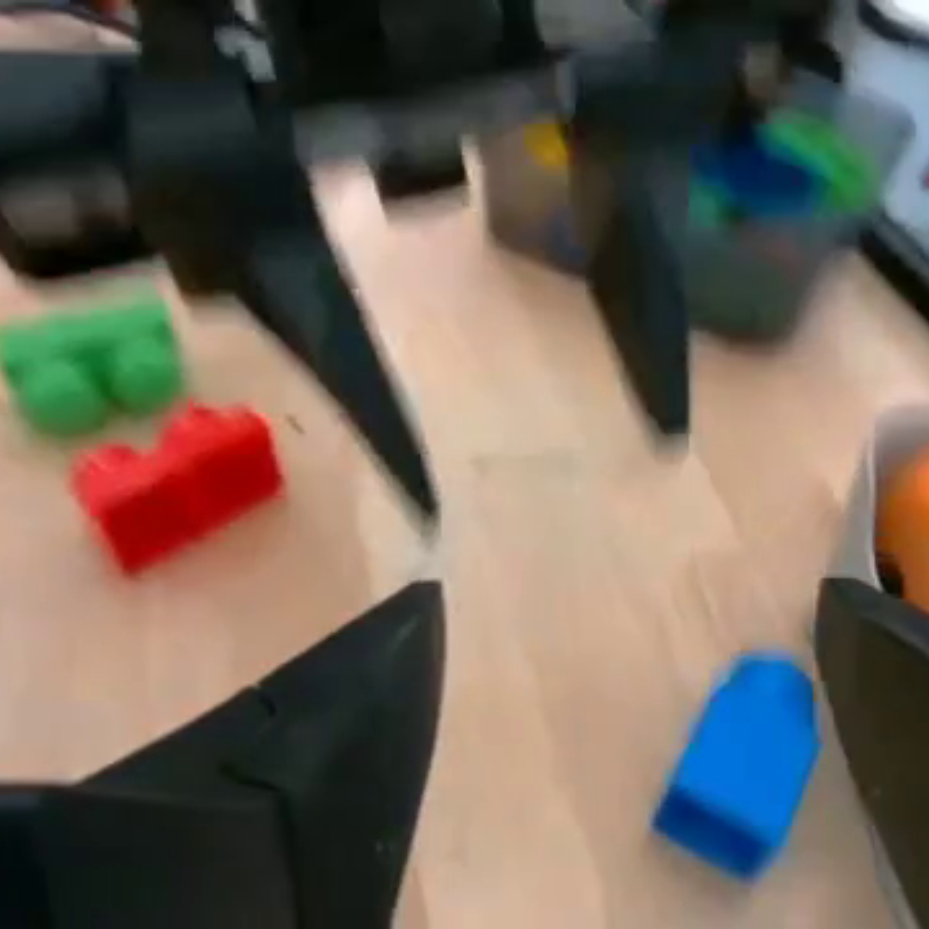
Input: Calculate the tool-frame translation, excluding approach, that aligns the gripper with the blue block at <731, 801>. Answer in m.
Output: right by 0.037 meters, down by 0.099 meters
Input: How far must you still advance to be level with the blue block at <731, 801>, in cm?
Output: 7.5 centimeters
